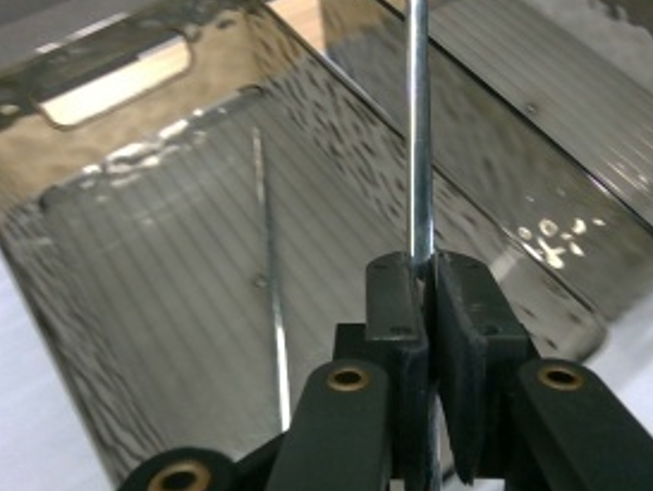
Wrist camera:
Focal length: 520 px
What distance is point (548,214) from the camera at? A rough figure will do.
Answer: Around 9 in
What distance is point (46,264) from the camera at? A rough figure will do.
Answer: Around 10 in
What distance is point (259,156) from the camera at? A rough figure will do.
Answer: Around 12 in
